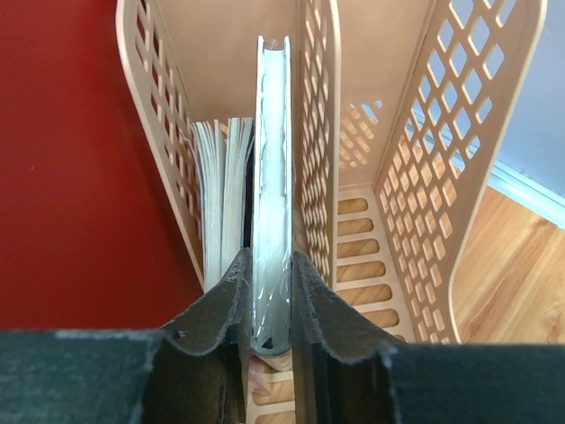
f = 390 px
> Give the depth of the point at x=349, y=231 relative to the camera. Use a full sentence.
From the viewpoint of this photo, the point at x=349, y=231 is 39.4cm away.
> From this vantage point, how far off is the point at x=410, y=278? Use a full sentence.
Seen from the camera, the point at x=410, y=278 lies at a depth of 34.0cm.
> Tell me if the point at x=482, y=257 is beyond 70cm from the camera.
no
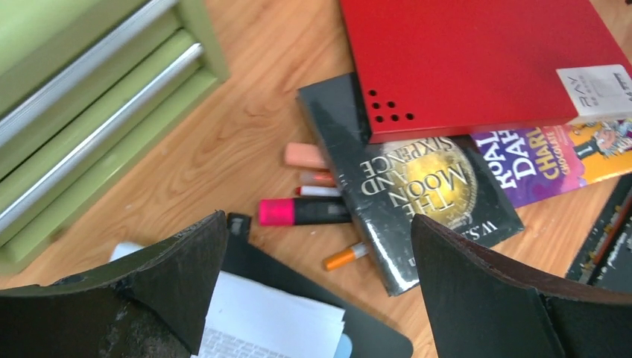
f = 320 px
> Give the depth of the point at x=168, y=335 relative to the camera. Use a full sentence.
From the viewpoint of this photo, the point at x=168, y=335 is 9.2cm away.
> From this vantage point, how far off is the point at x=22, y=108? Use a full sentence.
Seen from the camera, the point at x=22, y=108 lies at a depth of 19.2cm.
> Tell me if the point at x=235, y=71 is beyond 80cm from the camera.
no
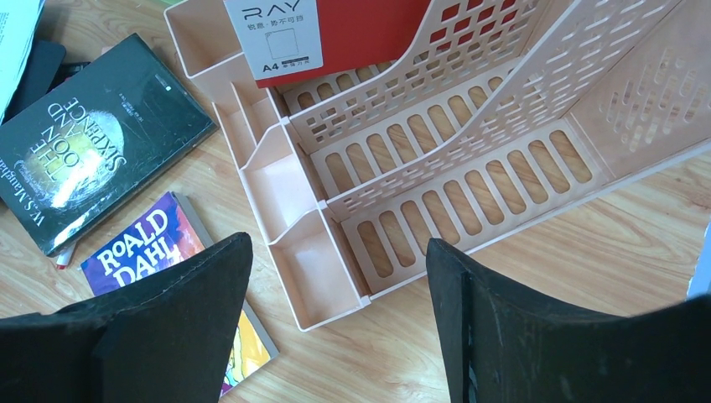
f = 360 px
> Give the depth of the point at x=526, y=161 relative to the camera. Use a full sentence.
From the viewpoint of this photo, the point at x=526, y=161 is 35.9cm away.
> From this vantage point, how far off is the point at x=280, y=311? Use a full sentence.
Seen from the camera, the point at x=280, y=311 lies at a depth of 35.5cm.
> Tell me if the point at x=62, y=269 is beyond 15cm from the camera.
yes
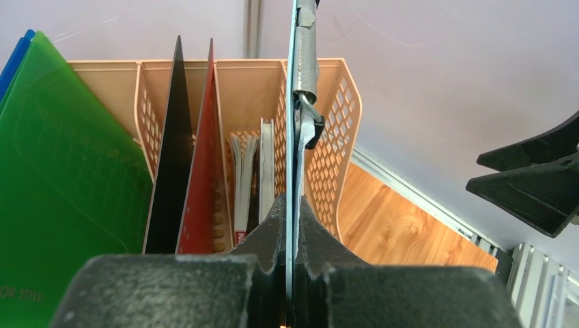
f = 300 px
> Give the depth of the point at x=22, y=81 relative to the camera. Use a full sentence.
From the viewpoint of this photo, the point at x=22, y=81 is 23.9cm away.
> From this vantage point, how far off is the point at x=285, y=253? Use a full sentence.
Seen from the camera, the point at x=285, y=253 lies at a depth of 8.1cm.
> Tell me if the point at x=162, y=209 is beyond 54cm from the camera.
no
